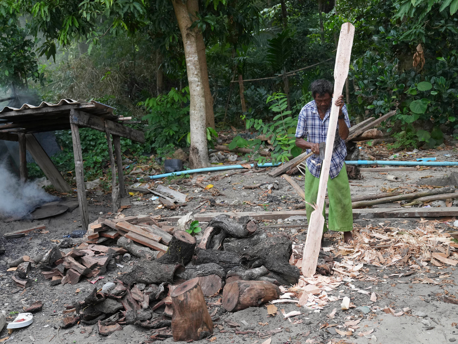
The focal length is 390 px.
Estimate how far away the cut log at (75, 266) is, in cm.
449.6
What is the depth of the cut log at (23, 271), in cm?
466.8
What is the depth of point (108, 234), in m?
5.39
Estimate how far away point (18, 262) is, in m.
5.07
